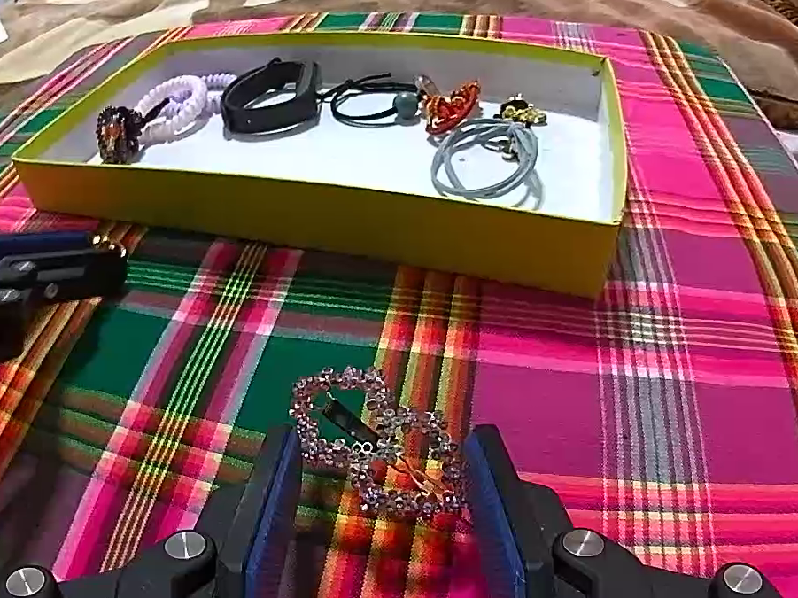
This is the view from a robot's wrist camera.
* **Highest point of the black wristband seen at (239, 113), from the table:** 2 cm.
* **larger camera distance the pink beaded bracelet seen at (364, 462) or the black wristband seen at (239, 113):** The black wristband.
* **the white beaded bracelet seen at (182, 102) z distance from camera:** 30 cm.
